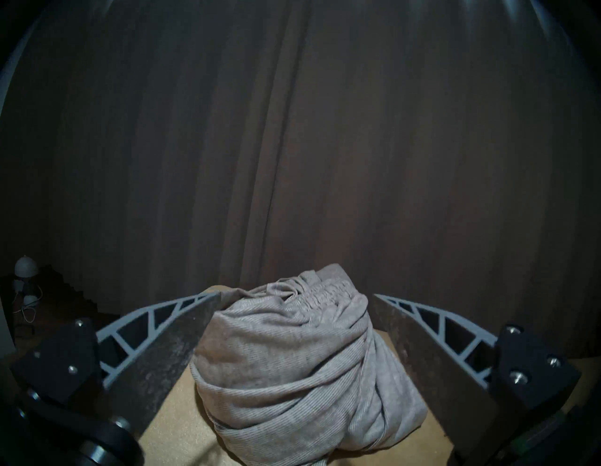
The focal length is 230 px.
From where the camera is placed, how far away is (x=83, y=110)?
3.906 ft

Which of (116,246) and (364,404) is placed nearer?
(364,404)

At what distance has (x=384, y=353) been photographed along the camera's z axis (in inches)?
8.28

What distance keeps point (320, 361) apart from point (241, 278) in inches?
33.22

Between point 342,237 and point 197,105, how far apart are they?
0.87 metres

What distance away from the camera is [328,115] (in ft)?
2.82

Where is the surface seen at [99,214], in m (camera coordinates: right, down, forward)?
(-1.161, -0.104, 1.193)

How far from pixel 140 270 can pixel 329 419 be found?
1300 mm

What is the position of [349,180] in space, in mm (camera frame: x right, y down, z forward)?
(203, -195, 869)

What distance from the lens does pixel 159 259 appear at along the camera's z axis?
3.484 feet

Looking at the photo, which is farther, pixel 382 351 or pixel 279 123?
pixel 279 123

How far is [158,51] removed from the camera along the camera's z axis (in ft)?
3.25

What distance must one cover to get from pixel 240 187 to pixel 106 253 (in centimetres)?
97.6

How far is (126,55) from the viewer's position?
105.7 centimetres

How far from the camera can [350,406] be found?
0.15 meters

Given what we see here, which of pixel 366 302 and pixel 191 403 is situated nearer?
pixel 191 403

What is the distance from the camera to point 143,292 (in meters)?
1.14

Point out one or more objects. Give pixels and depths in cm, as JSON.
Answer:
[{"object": "drawstring", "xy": [289, 287], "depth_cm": 28.7}]
